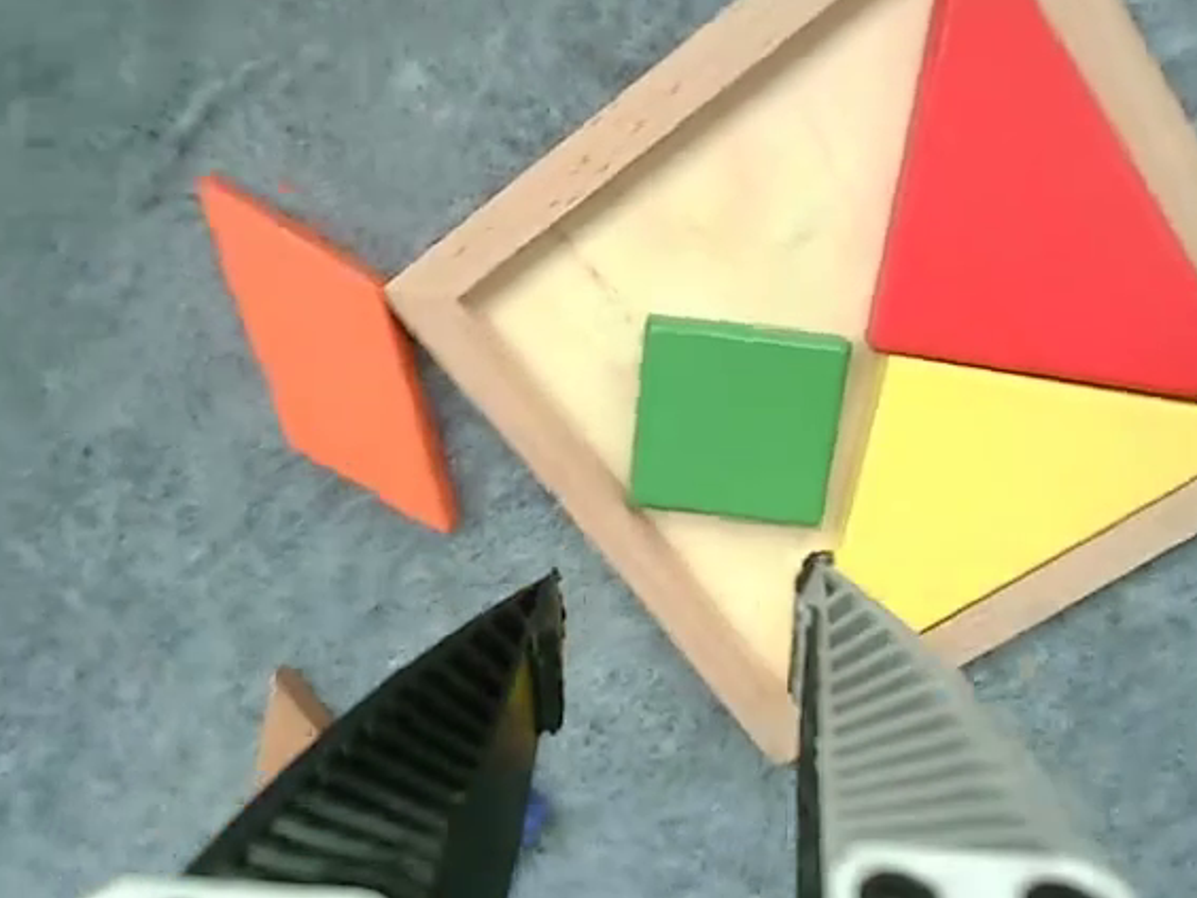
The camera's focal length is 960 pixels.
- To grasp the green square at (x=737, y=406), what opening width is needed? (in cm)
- The width across the green square at (x=737, y=406) works out to 3.5 cm.
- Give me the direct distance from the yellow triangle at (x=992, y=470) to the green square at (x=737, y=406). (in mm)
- The estimated distance from the green square at (x=737, y=406) to the yellow triangle at (x=992, y=470) is 46 mm.
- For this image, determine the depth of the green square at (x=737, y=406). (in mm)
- The green square at (x=737, y=406) lies at roughly 167 mm from the camera.
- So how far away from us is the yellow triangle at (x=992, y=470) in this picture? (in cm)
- The estimated depth of the yellow triangle at (x=992, y=470) from the camera is 16.8 cm.
